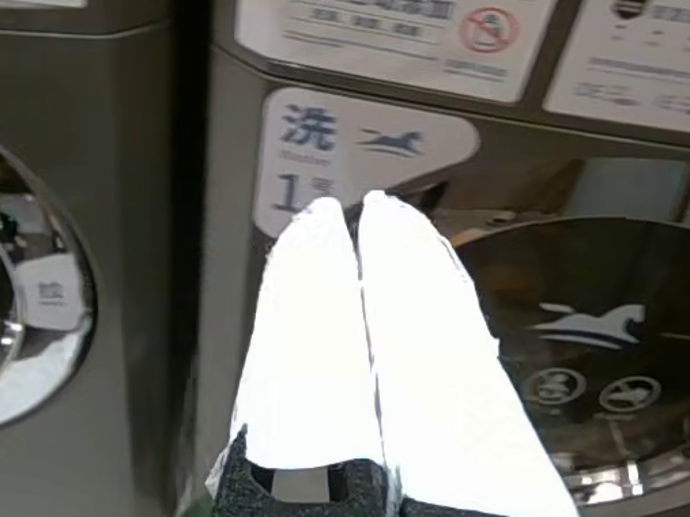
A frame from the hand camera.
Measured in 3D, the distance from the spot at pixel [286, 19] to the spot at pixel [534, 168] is 0.206 m.
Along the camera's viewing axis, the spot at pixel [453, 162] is 0.642 m out.
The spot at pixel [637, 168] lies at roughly 0.637 m from the camera.
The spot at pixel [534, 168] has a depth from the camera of 0.641 m.
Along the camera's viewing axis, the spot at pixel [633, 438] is 0.906 m out.
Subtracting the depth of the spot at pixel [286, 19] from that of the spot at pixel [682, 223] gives 0.118 m.
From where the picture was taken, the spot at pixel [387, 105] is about 0.608 m away.
